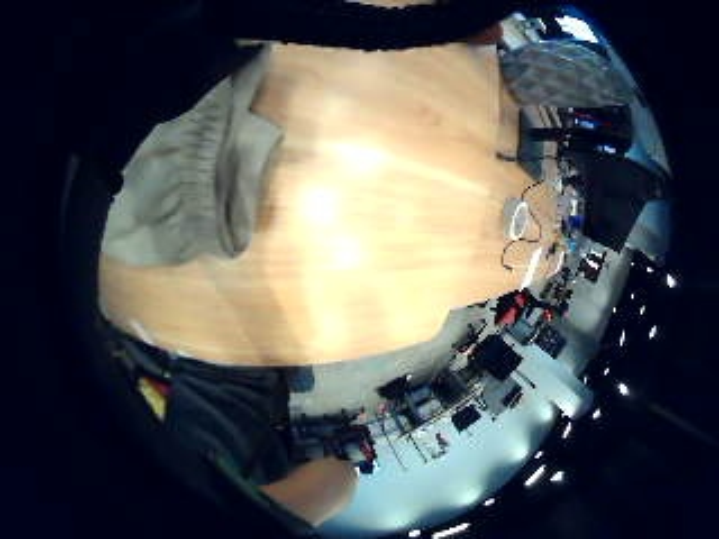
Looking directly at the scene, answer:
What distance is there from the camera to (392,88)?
0.703ft

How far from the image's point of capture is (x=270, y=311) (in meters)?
0.208

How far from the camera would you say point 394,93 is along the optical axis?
21.7 cm

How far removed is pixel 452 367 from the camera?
5.954 ft

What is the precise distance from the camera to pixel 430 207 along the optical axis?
278 millimetres

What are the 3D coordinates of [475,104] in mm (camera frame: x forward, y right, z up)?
(280, 261, 330)

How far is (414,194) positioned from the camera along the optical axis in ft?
0.859

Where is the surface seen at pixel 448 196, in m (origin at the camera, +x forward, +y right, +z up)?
(0.292, 0.156, 0.090)

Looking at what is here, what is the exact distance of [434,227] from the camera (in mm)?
290

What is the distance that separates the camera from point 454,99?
26.3 cm

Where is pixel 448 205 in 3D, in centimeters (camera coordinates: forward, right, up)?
(29.6, 15.7, 7.4)

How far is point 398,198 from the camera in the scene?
0.252 meters
